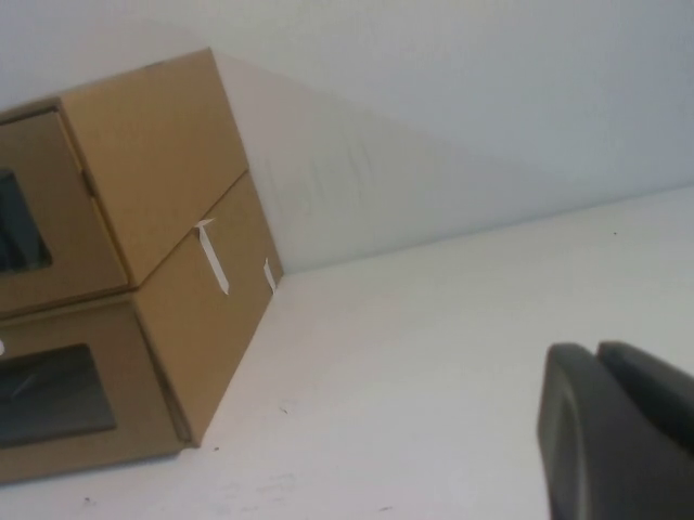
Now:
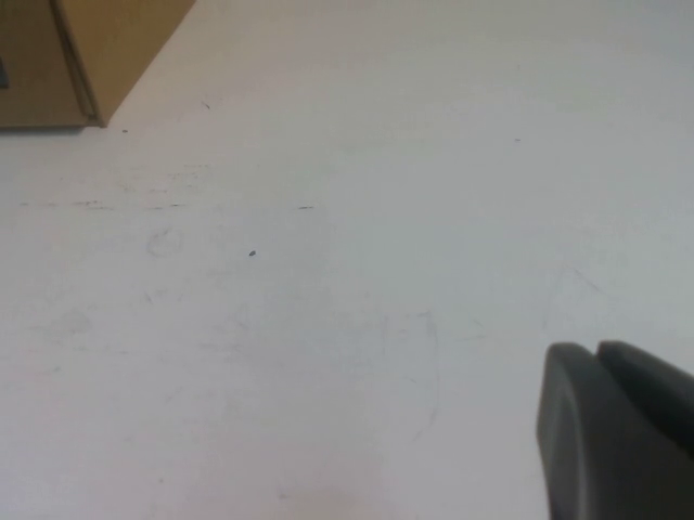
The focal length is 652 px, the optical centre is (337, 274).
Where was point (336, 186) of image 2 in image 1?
[410, 480]
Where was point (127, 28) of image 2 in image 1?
[211, 354]
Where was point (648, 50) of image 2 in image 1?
[675, 297]
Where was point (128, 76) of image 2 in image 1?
[215, 394]
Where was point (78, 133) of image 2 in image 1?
[176, 457]
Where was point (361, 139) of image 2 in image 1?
[426, 426]
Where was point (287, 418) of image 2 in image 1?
out of view
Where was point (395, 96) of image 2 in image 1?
[450, 377]
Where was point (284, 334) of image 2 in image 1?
out of view
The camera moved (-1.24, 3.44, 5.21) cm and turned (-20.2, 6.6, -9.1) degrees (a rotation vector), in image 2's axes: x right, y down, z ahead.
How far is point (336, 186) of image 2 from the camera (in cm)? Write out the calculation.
In image 1: (410, 480)
Lens distortion: small
With the camera's turn undone = (410, 480) rotated by (20.2, -6.6, 9.1) degrees = (319, 247)
Parallax in y = 247 − 186 = 61 px
Pixels from centre = 247 − 274 = -27 px
Depth = (focal length × move down − pixels from centre × move ahead) / parallax = (652 × 3.44 − (-27) × 5.21) / 61 = (2242.88 − (-140.67)) / 61 = 2383.55 / 61 = 39.1 cm
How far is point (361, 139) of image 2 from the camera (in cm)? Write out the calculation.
In image 1: (426, 426)
Lens distortion: small
With the camera's turn undone = (426, 426) rotated by (20.2, -6.6, 9.1) degrees = (343, 199)
Parallax in y = 199 − 139 = 60 px
Pixels from centre = 199 − 274 = -75 px
Depth = (focal length × move down − pixels from centre × move ahead) / parallax = (652 × 3.44 − (-75) × 5.21) / 60 = (2242.88 − (-390.75)) / 60 = 2633.63 / 60 = 43.9 cm
